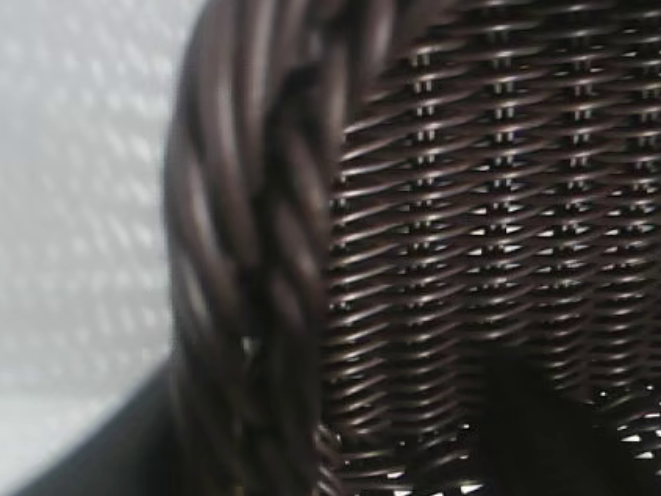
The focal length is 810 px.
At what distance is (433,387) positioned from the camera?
23.9cm

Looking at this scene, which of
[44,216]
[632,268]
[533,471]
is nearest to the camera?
[533,471]

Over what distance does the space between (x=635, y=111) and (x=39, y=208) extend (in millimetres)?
153

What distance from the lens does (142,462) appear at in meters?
0.089

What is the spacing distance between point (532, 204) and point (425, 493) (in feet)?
0.284

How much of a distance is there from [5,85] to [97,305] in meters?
0.060

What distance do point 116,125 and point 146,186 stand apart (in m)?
0.017

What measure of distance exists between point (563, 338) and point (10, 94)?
0.159 meters

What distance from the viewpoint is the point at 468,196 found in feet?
0.687

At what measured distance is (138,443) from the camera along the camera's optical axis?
0.092m

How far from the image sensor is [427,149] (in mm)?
202

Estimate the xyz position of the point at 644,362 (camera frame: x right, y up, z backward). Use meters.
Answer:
(0.093, -0.034, -0.240)

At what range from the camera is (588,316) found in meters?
0.229

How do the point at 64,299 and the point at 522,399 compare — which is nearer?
the point at 522,399

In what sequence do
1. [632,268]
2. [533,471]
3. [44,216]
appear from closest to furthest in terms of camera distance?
[533,471] < [44,216] < [632,268]

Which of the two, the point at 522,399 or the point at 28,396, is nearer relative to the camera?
the point at 522,399

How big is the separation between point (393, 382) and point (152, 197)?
8.8cm

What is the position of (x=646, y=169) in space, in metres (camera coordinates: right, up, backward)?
(0.086, 0.021, -0.218)

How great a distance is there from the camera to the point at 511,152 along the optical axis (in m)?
0.207

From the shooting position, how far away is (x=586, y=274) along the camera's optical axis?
224 mm

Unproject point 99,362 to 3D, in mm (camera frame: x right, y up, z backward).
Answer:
(-61, -30, -217)

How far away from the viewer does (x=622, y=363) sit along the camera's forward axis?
23.8cm

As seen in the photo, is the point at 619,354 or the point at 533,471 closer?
the point at 533,471
